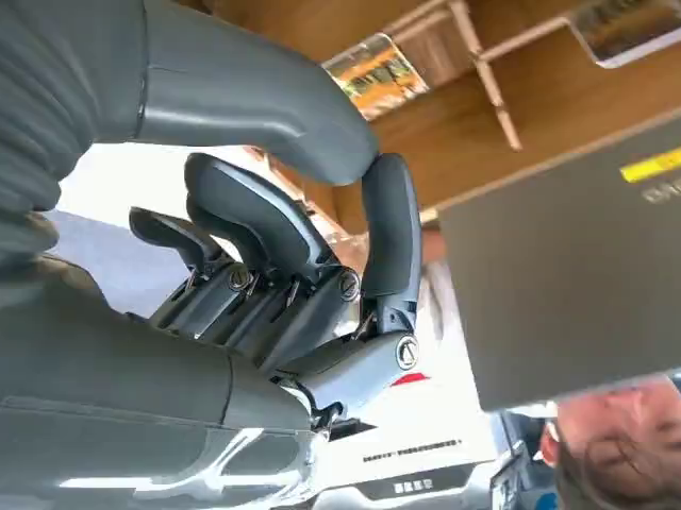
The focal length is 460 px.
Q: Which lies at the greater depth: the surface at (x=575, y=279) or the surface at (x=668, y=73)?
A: The surface at (x=575, y=279)
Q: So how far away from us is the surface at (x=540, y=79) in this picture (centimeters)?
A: 21.0 centimetres
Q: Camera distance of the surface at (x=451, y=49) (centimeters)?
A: 21.7 centimetres
